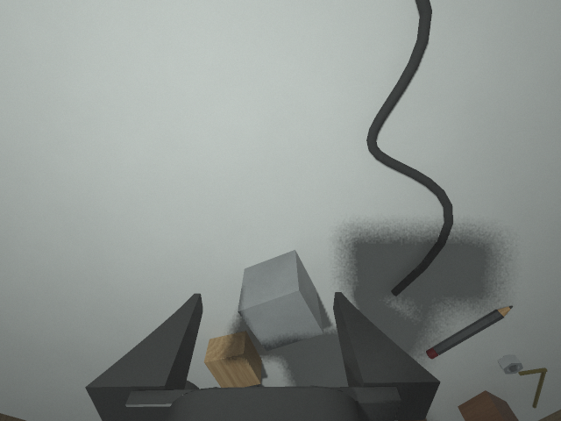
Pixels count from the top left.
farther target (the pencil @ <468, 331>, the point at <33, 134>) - the pencil @ <468, 331>
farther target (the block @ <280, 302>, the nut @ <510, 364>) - the nut
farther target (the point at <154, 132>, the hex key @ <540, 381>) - the hex key @ <540, 381>
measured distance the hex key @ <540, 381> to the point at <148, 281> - 46.6 cm
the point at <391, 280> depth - 27.7 cm
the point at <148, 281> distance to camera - 27.5 cm
